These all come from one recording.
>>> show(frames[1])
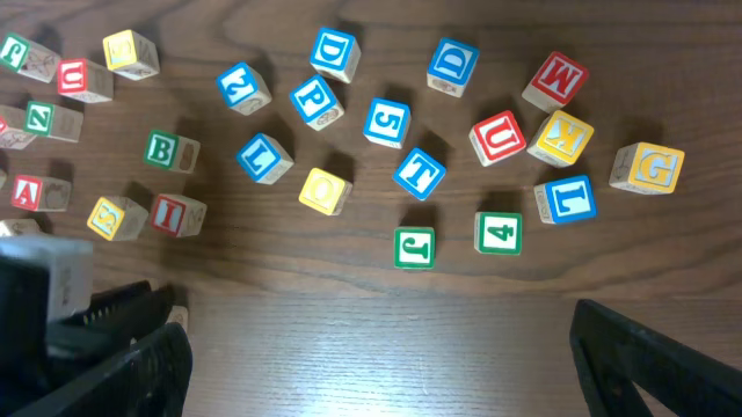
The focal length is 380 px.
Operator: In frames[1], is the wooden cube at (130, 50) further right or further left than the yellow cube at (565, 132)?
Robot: left
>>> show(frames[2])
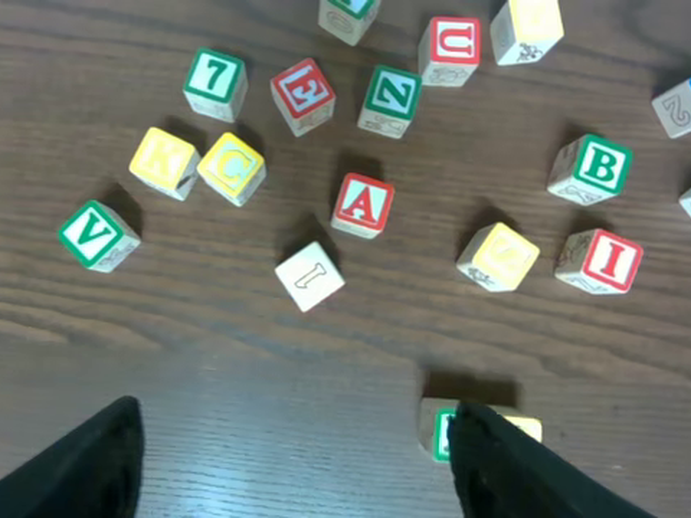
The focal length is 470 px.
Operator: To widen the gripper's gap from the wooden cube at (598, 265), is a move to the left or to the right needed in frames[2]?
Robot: left
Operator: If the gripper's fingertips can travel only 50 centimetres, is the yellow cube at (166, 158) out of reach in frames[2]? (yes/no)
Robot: no
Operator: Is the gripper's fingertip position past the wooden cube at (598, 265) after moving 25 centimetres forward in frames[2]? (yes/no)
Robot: yes
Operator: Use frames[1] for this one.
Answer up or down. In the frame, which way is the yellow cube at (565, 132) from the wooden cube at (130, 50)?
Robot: down
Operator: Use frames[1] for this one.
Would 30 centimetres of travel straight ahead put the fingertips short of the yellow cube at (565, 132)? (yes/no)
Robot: no
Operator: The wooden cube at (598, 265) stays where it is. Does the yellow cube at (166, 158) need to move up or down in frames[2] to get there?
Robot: down
